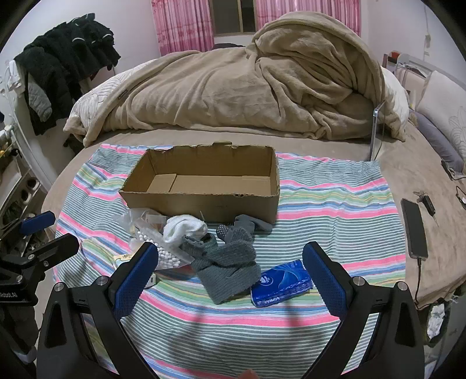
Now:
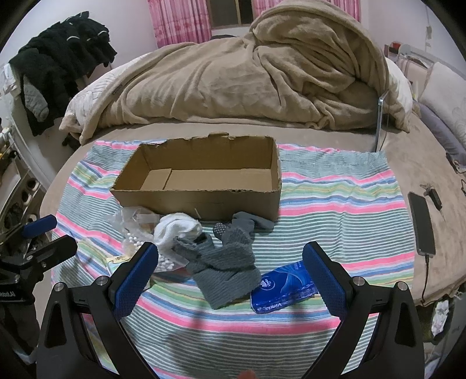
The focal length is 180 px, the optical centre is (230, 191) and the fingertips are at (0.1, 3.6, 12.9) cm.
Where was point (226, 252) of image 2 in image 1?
[230, 249]
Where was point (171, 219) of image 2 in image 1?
[179, 219]
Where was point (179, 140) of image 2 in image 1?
[185, 147]
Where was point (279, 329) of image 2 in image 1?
[277, 322]
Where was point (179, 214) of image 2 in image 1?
[185, 215]
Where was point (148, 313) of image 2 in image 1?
[154, 308]
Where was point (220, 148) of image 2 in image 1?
[223, 156]
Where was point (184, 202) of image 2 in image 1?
[189, 205]
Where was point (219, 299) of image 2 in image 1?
[221, 295]
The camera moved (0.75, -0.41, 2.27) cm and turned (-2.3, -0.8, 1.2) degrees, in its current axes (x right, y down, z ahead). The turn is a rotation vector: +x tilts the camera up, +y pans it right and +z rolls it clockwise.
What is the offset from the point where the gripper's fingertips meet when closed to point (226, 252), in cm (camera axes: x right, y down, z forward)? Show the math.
Same point in image 1: (230, 249)
Lens distortion: small
Corrected for the turn = (230, 249) rotated by (2.3, 0.8, -1.2) degrees = (234, 241)
Disparity in y = 241 - 252 = -11 px
Pixels from centre = 241 - 191 = 50 px
Depth = (focal length * move down - pixels from centre * move ahead) / disparity = (180 * (-0.41) - 50 * 2.27) / (-11) = (-73.8 - 113.5) / (-11) = -187.3 / (-11) = 17.0 cm
Right of the camera ~ -0.4 cm
Down from the camera ~ 6.1 cm
From the fingertips = (right, down, depth) - fingertips = (-0.4, 6.1, 17.0) - (0.1, 3.6, 12.9) = (-0.5, 2.5, 4.1) cm
If I closed now, would that point be between the fingertips? no
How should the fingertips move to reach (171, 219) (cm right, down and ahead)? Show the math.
Same point in image 1: (179, 219)
Lens distortion: too large to triangulate
Depth ~ 19.0 cm
Right of the camera ~ -6.6 cm
Down from the camera ~ 3.1 cm
From the fingertips = (right, down, depth) - fingertips = (-6.6, 3.1, 19.0) - (0.1, 3.6, 12.9) = (-6.7, -0.5, 6.1) cm
If I closed now, would that point be between the fingertips? no
